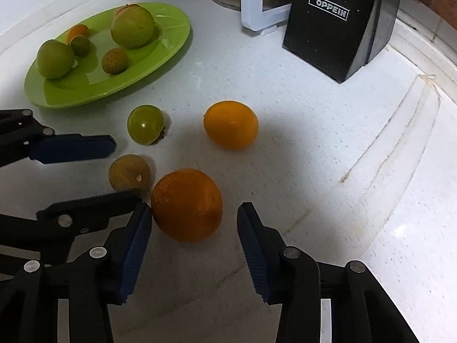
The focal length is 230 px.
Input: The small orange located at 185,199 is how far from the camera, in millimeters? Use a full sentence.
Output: From the viewpoint of this photo, the small orange located at 185,199 is 111mm away.
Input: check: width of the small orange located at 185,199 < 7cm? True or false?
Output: True.
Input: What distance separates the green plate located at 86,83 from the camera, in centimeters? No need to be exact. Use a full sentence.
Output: Along the camera's viewing axis, the green plate located at 86,83 is 23cm out.
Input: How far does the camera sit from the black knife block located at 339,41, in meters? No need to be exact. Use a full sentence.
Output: From the viewpoint of this photo, the black knife block located at 339,41 is 0.17m away.
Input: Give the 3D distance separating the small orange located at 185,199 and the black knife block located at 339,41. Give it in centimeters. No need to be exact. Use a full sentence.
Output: Going straight from the small orange located at 185,199 to the black knife block located at 339,41 covers 19cm.
